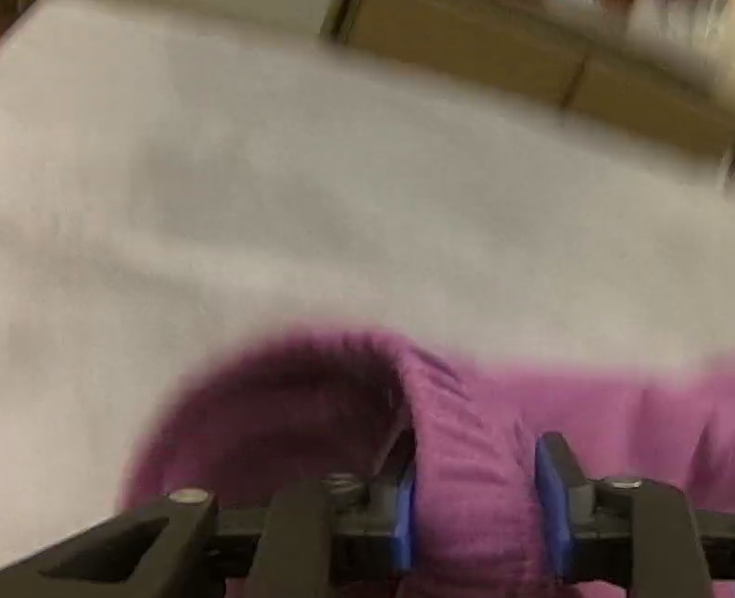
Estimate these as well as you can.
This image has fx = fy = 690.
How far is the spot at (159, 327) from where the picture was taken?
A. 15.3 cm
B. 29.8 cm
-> B
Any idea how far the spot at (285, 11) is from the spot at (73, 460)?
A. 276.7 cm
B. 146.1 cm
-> B
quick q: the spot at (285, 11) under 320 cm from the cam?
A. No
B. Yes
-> B
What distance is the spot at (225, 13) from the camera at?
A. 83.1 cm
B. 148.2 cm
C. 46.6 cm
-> B
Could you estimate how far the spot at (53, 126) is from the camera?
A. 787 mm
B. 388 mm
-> B
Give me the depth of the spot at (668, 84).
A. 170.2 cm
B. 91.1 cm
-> A
